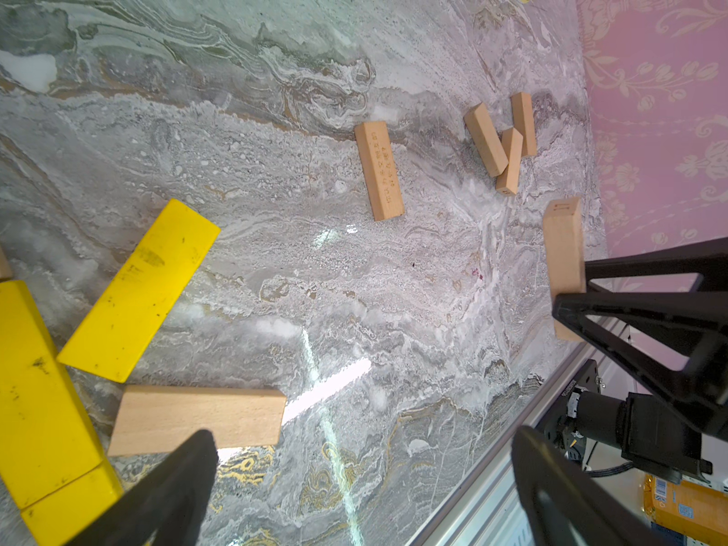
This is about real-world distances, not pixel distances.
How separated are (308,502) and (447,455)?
15.6cm

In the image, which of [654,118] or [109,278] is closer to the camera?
[109,278]

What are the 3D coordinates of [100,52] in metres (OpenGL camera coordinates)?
(-0.141, 0.111, -0.161)

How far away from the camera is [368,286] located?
0.26 meters

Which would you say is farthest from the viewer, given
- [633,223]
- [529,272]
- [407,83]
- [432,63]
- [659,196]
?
[633,223]

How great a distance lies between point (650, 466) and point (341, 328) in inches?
16.60

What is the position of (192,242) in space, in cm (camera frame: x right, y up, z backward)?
(-9.7, 1.6, -17.3)

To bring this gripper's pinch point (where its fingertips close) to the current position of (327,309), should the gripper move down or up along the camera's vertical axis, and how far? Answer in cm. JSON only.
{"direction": "up", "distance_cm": 2.2}

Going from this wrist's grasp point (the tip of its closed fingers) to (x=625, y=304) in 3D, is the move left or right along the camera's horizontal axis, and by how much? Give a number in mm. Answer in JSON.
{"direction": "right", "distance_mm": 127}

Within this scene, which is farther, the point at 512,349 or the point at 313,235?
the point at 512,349

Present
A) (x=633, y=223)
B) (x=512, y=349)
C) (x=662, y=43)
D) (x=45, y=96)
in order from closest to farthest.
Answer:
(x=45, y=96), (x=512, y=349), (x=662, y=43), (x=633, y=223)

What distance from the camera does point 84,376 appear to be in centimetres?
15.7

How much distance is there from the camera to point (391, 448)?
27.7 centimetres

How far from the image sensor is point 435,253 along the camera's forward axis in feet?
1.02

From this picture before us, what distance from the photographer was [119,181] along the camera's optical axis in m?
0.17

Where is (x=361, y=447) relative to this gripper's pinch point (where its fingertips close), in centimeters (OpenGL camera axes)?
(-0.2, -8.7, -16.2)

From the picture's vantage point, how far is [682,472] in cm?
34.8

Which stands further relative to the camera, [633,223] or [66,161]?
[633,223]

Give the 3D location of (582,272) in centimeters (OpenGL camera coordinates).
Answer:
(11.9, 0.0, -16.6)

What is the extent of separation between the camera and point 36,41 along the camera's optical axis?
0.484 feet

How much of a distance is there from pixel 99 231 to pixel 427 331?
0.847ft

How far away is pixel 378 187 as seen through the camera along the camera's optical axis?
25.2cm

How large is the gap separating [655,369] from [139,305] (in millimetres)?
264

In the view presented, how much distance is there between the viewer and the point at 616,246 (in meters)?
0.64

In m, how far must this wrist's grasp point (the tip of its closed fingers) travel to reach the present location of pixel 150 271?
0.14

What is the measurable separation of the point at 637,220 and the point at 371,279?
63.6 centimetres

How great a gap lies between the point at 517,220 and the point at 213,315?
0.38 metres
